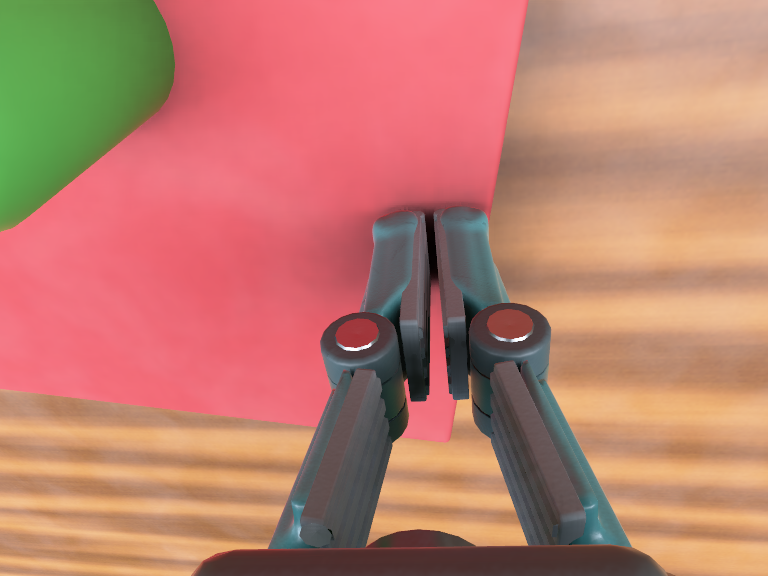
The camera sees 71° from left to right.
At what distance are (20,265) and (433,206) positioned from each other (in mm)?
131

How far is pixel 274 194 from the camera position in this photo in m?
0.143

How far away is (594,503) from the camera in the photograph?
72 mm

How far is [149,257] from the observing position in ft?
0.531

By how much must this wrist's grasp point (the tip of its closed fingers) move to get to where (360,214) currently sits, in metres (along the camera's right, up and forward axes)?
(-0.019, 0.017, 0.008)

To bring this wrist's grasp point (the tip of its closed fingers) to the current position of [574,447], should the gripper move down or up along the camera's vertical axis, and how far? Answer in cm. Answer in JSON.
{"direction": "down", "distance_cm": 2.8}

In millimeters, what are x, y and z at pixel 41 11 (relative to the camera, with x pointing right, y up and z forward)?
(-56, 46, 89)

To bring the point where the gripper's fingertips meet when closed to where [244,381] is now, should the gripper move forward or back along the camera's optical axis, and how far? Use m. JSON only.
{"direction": "forward", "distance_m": 0.056}

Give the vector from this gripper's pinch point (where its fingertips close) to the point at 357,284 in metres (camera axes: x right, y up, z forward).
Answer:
(-0.020, -0.001, 0.023)

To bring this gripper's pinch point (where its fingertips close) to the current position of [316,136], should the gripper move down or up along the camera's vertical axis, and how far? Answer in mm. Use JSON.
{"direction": "up", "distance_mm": 35}

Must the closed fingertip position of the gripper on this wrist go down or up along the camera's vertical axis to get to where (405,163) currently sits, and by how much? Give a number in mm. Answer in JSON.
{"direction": "up", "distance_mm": 28}

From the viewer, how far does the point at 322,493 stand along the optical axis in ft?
0.257

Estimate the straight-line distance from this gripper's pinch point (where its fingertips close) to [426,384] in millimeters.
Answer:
30

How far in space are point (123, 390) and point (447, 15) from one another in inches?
6.80

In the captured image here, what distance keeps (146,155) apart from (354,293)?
2.65 inches

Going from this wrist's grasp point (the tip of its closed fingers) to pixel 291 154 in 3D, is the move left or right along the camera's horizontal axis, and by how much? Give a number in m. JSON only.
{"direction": "left", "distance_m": 0.035}

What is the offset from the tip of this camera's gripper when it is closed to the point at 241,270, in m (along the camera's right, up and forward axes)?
(-0.055, 0.003, 0.025)

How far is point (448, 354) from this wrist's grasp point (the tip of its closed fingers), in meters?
0.029

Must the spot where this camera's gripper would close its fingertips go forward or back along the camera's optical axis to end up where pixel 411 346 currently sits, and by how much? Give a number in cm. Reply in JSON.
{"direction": "back", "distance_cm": 2.6}

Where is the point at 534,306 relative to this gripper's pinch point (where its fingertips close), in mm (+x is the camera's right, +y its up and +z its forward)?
(55, -11, 108)
